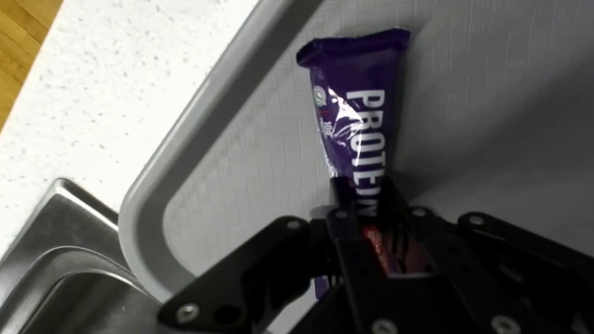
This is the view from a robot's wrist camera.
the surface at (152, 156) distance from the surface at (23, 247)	14 cm
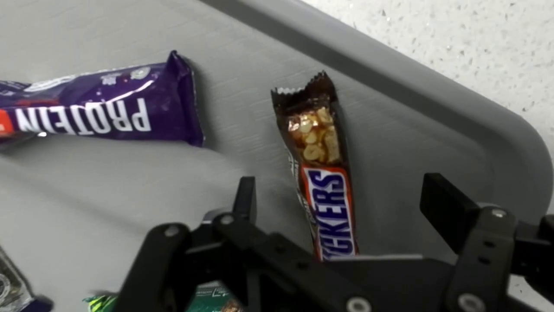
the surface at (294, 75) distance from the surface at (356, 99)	4 cm
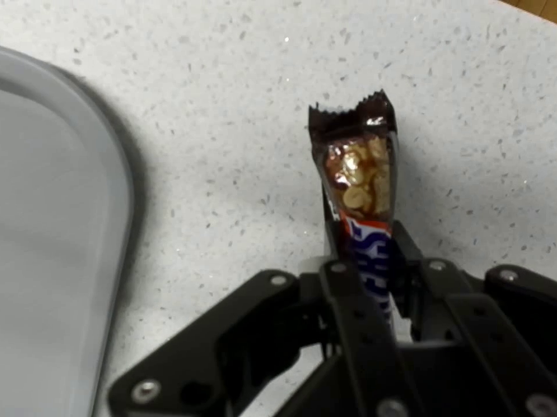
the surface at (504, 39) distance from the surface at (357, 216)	10 cm
